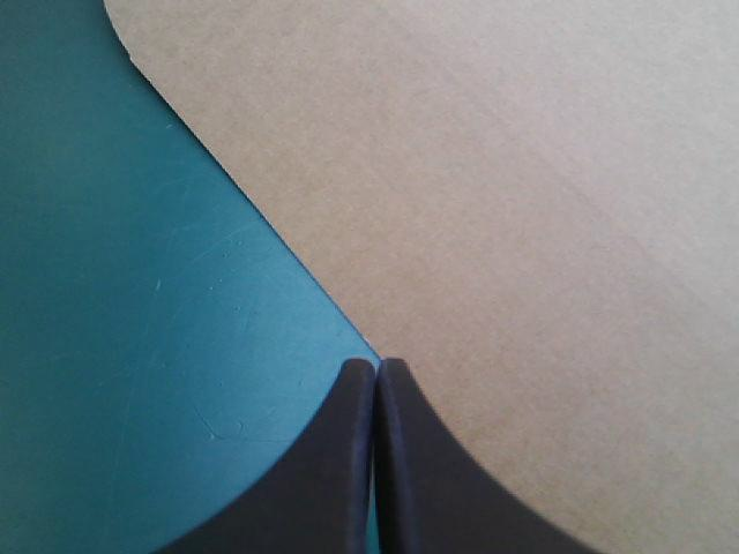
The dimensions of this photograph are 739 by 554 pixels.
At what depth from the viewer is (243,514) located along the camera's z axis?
6.6 centimetres

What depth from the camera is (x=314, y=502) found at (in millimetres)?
69

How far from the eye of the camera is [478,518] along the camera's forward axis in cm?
6.6

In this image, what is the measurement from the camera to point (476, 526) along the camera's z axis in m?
0.064

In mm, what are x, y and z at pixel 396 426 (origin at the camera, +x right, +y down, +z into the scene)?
(4, 28, 90)

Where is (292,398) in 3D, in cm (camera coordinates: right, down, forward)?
(-2.8, 5.6, 21.5)

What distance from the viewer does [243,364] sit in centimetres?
22.1

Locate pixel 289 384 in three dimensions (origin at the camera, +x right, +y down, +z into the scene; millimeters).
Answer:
(-30, 51, 217)

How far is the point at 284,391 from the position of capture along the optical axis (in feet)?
0.709

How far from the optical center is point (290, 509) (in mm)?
68

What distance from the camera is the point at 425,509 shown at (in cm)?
6.8

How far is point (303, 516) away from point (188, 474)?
16.0 cm

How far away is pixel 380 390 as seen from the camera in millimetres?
102
